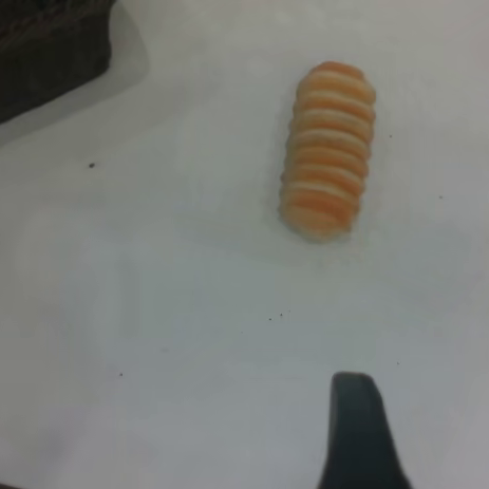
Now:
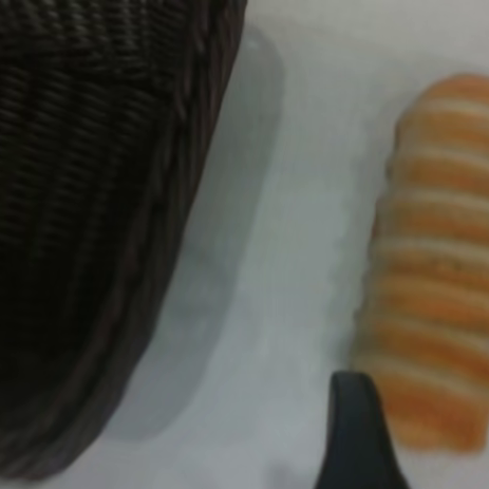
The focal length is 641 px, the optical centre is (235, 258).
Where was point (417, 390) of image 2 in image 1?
[314, 196]
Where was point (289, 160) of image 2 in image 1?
[240, 116]
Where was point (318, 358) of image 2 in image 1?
[263, 211]
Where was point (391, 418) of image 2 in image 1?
[302, 212]
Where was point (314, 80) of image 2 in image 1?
[251, 77]
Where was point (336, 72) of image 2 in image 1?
[262, 73]
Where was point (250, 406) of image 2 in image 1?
[226, 237]
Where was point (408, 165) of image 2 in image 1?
[303, 99]
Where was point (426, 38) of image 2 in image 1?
[309, 56]
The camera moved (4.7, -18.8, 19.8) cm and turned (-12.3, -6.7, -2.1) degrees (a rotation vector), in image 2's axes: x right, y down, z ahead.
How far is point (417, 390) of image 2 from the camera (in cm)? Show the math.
Same point in image 1: (314, 196)
Lens distortion: small
With the camera's turn undone = (314, 196) rotated by (12.3, 6.7, 2.1) degrees = (402, 53)
Parallax in y = 53 - 390 = -337 px
Pixels from centre = 53 - 258 = -205 px
Depth = (focal length · move down - pixels from centre · move ahead) / parallax = (641 · (-18.8) - (-205) · 19.8) / (-337) = (-12050.8 - (-4059)) / (-337) = -7991.8 / (-337) = 23.7 cm
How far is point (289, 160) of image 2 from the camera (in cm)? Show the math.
Same point in image 1: (240, 116)
Lens distortion: small
With the camera's turn undone = (240, 116) rotated by (12.3, 6.7, 2.1) degrees = (327, -38)
Parallax in y = -38 - 160 = -198 px
Pixels from centre = -38 - 258 = -296 px
Depth = (focal length · move down - pixels from centre · move ahead) / parallax = (641 · (-18.8) - (-296) · 19.8) / (-198) = (-12050.8 - (-5860.8)) / (-198) = -6190 / (-198) = 31.3 cm
